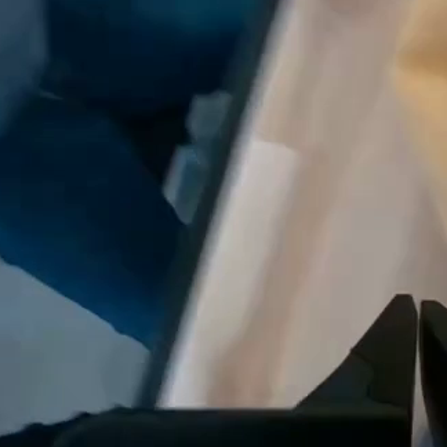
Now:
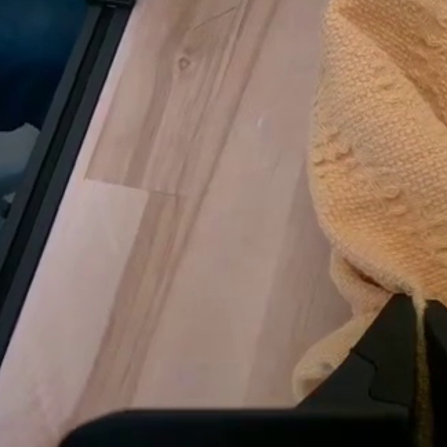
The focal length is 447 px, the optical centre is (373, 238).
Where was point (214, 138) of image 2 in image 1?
[359, 97]
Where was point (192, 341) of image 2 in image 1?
[330, 286]
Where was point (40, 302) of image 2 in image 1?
[222, 241]
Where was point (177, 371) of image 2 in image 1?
[317, 311]
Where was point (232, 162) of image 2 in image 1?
[374, 120]
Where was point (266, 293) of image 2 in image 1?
[396, 249]
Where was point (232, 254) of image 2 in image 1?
[368, 210]
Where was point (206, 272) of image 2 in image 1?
[345, 225]
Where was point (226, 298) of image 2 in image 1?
[361, 251]
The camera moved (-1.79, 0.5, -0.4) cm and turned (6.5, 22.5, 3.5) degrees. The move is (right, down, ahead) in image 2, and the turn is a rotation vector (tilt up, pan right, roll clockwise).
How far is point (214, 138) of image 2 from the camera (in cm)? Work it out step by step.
In image 1: (359, 97)
Lens distortion: small
Corrected for the turn = (359, 97) rotated by (-6.5, -22.5, -3.5) degrees = (166, 148)
Disparity in x = 166 - 214 = -48 px
Pixels from centre = 166 - 373 = -207 px
Depth = (focal length * move right - pixels from centre * move ahead) / disparity = (447 * (-1.79) - (-207) * (-0.4)) / (-48) = (-800.13 - 82.8) / (-48) = -882.93 / (-48) = 18.4 cm
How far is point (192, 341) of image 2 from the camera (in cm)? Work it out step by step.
In image 1: (330, 286)
Lens distortion: small
Corrected for the turn = (330, 286) rotated by (-6.5, -22.5, -3.5) degrees = (138, 357)
Disparity in x = 138 - 192 = -54 px
Pixels from centre = 138 - 373 = -235 px
Depth = (focal length * move right - pixels from centre * move ahead) / disparity = (447 * (-1.79) - (-235) * (-0.4)) / (-54) = (-800.13 - 94) / (-54) = -894.13 / (-54) = 16.6 cm
